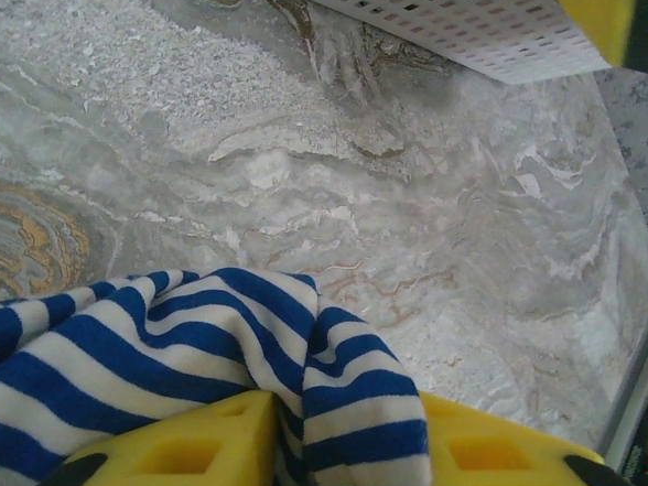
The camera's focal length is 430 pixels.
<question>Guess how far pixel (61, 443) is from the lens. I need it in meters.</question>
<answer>0.066 meters.</answer>
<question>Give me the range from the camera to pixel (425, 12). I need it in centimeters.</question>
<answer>23.3 centimeters.</answer>
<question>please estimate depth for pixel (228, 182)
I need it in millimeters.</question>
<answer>178 millimeters.</answer>
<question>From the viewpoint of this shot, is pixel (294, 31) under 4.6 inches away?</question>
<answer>Nope.</answer>
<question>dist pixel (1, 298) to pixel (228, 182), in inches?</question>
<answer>3.4 inches.</answer>
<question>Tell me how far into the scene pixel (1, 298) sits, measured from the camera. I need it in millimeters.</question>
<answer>127 millimeters.</answer>
